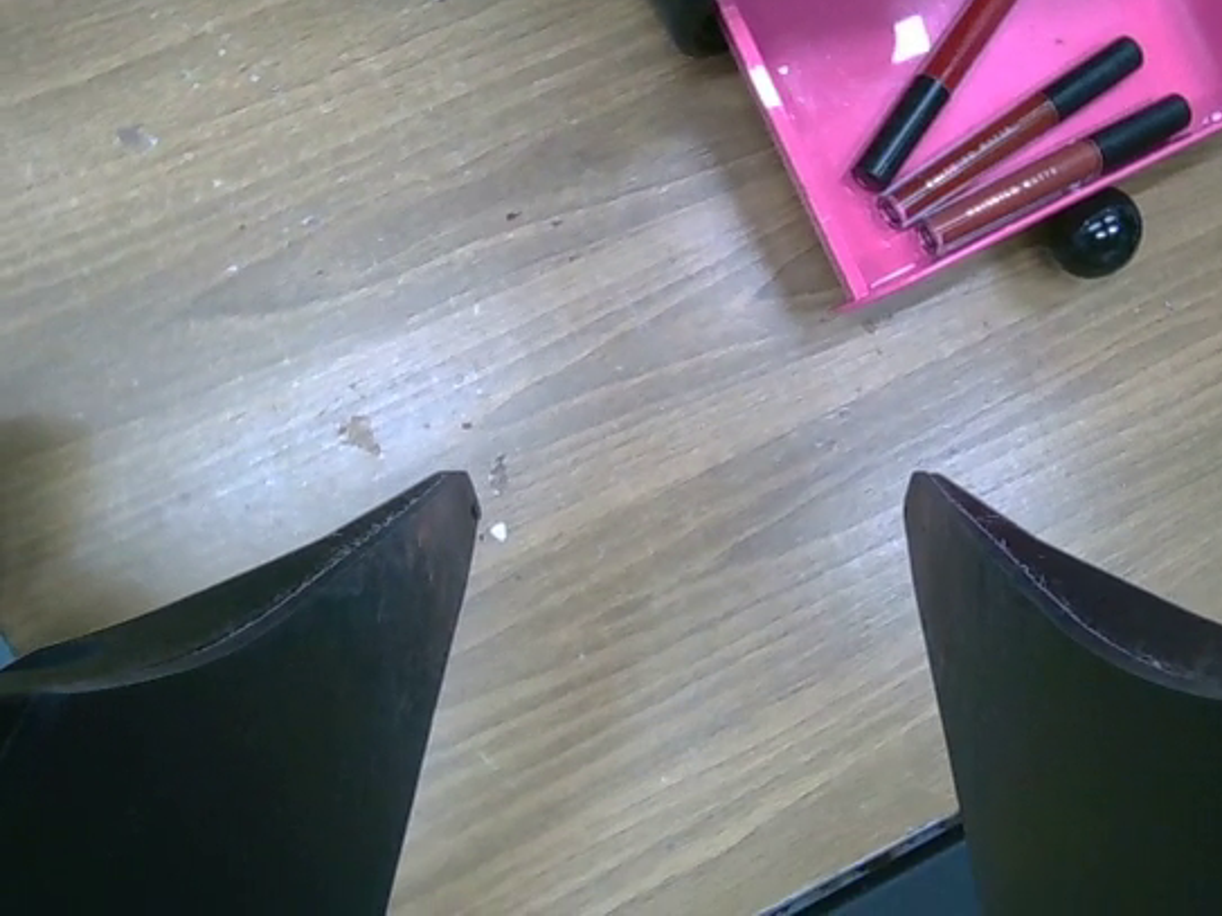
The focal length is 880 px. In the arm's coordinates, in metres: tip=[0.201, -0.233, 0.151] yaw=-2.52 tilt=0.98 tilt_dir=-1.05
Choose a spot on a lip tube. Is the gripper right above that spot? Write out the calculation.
Lip tube: at (917, 196)
Where the gripper would land: (645, 487)
Gap right in the picture: about 0.086 m
Gap up in the picture: about 0.092 m
Picture right, in the arm's axes = (cos(yaw), sin(yaw)) = (cos(-2.52), sin(-2.52)) = (-0.813, -0.582)
Picture up, in the arm's axes = (-sin(yaw), cos(yaw)) = (0.582, -0.813)
Move = gap right * picture right + gap up * picture up = 0.086 * (-0.813, -0.582) + 0.092 * (0.582, -0.813) = (-0.016, -0.125) m
Target = tip + move = (0.201, -0.233) + (-0.016, -0.125) = (0.185, -0.358) m
Length of the move = sqrt((-0.016)^2 + (-0.125)^2) = 0.126 m
Lined up (within 0.02 m)? 0.126 >= 0.02, so no
